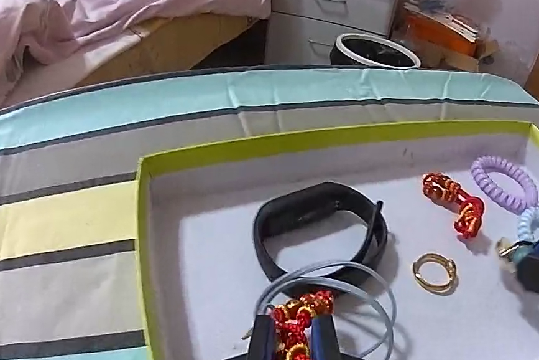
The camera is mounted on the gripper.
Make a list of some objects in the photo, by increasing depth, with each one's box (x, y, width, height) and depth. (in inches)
- black fitness band: [253, 182, 135, 116], 7.3 in
- purple spiral hair tie: [471, 155, 67, 60], 8.8 in

